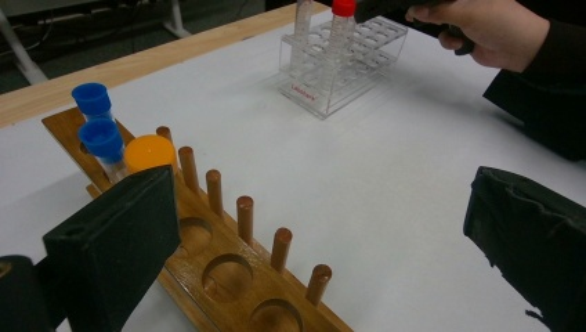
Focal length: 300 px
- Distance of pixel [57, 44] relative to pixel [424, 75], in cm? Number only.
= 186.9
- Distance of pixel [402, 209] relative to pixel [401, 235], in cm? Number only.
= 2.9
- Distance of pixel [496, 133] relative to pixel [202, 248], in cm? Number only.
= 38.3
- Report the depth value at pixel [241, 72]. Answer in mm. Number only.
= 412
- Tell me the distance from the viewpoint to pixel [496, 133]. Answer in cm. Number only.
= 37.2
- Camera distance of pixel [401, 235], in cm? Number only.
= 26.0
